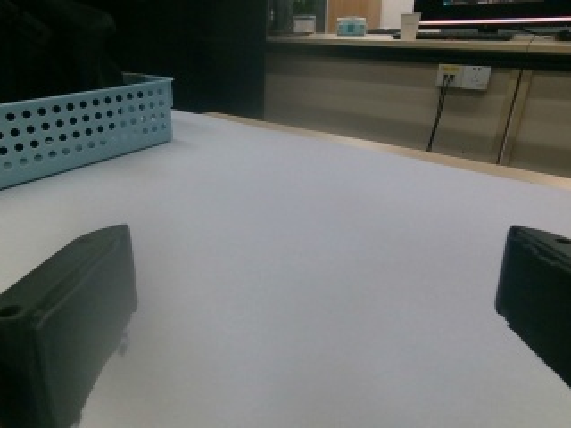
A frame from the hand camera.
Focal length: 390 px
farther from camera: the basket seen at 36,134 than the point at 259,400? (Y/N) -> Y.
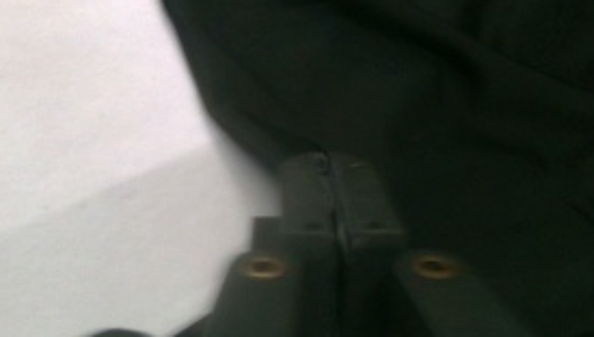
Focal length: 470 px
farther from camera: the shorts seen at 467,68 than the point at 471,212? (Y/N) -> Y.
